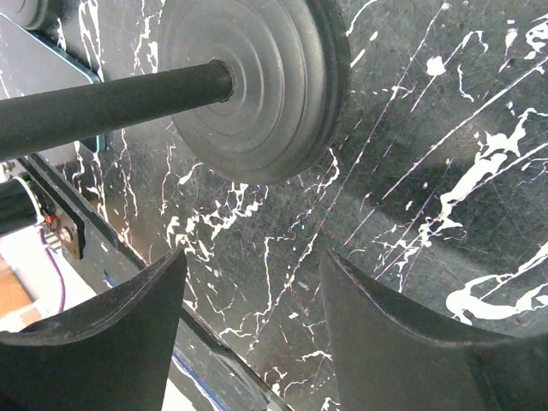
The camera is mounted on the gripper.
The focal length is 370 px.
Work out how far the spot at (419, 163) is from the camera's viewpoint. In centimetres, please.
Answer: 15.4 centimetres
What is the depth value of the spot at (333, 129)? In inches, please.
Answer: 6.8 inches
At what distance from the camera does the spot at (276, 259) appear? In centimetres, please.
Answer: 23.0 centimetres
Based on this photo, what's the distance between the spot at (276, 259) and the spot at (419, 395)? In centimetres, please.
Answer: 17.1 centimetres
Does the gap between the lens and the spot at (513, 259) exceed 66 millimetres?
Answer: yep
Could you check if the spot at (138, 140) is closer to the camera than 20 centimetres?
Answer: nope
